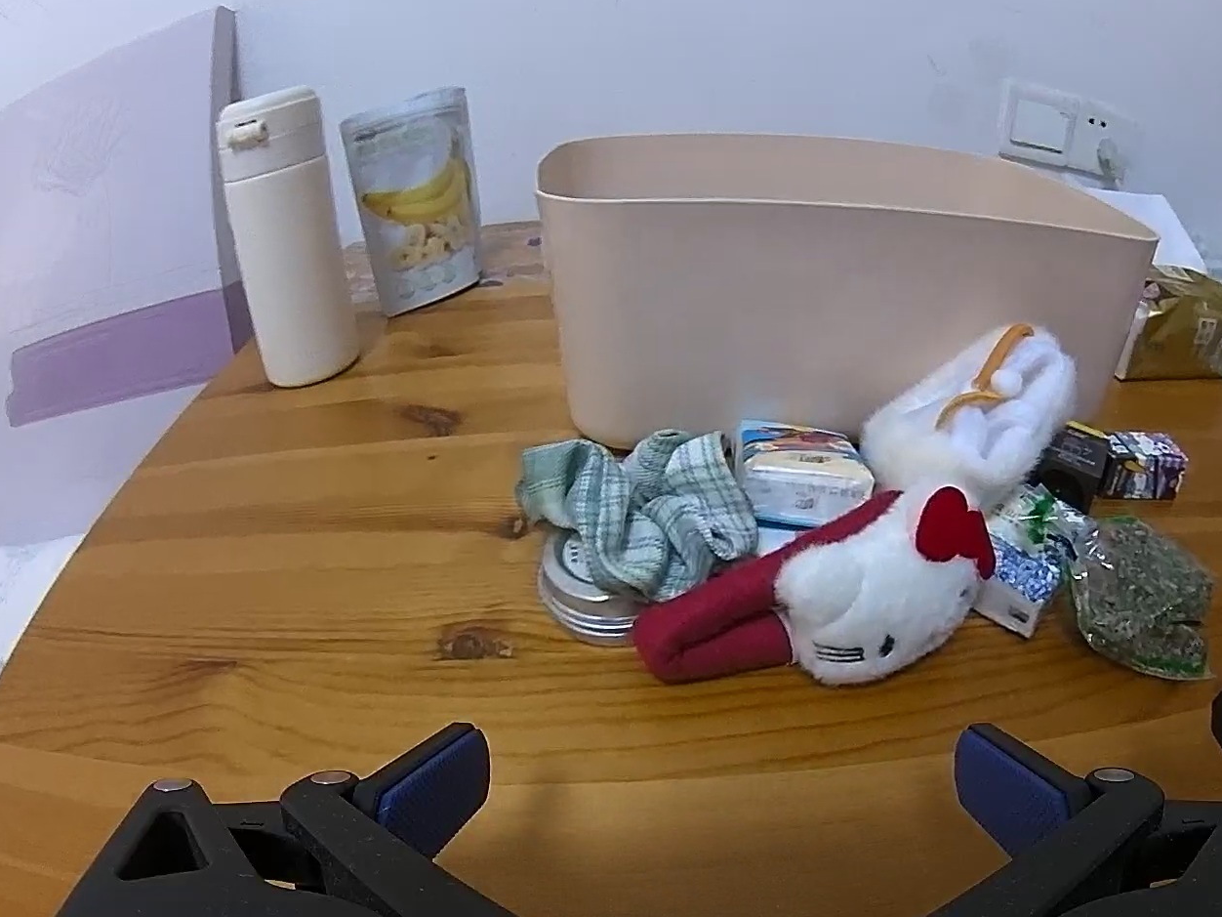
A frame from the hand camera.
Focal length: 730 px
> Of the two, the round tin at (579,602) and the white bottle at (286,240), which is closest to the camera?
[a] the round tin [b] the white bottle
a
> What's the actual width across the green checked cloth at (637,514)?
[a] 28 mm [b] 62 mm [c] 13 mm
b
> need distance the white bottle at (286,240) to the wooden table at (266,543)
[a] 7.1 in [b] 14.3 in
a
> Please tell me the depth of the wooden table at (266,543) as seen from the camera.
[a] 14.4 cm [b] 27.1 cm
b
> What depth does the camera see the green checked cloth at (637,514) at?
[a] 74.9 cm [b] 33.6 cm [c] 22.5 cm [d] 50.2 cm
c
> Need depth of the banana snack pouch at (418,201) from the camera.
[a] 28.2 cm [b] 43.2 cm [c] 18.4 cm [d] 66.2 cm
b
